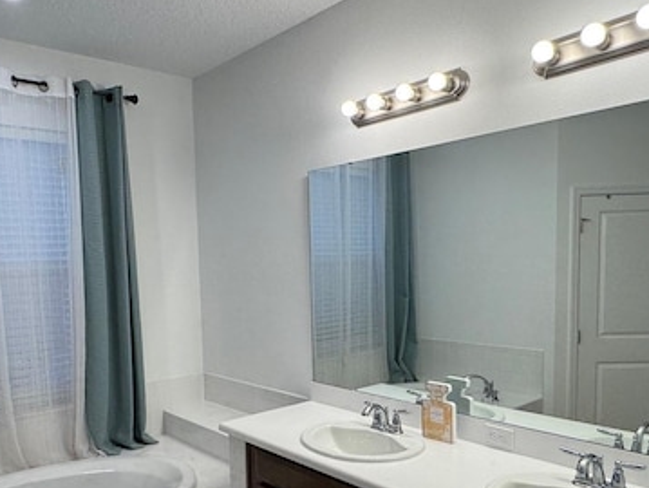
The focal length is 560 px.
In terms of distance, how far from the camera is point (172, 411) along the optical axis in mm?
3018

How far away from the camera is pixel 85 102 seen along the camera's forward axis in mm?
2805

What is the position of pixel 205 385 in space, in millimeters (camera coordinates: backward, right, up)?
(-3240, -724, -861)

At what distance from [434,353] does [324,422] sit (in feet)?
1.73

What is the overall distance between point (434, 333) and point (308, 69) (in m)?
1.32

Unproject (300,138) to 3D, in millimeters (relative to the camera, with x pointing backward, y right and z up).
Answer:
(-2675, -118, 479)

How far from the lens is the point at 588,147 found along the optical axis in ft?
5.79

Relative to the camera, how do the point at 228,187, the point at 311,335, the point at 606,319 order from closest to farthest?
the point at 606,319 → the point at 311,335 → the point at 228,187

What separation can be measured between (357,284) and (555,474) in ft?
3.63

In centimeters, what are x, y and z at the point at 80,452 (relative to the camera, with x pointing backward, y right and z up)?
(-264, -124, -106)

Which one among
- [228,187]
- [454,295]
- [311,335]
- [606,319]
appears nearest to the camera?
[606,319]

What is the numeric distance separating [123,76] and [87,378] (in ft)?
5.28

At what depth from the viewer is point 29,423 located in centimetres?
254

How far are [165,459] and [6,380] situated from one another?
0.83 m

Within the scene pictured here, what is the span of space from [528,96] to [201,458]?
2162 mm

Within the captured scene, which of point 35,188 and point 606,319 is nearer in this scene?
point 606,319

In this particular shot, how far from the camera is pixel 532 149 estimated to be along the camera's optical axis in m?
1.89

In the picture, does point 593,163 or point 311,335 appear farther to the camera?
point 311,335

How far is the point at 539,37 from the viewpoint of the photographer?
1.85 meters

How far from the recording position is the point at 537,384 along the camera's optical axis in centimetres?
185

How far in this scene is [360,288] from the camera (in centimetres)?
243

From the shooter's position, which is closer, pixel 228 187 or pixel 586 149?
pixel 586 149

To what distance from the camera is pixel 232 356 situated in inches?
121
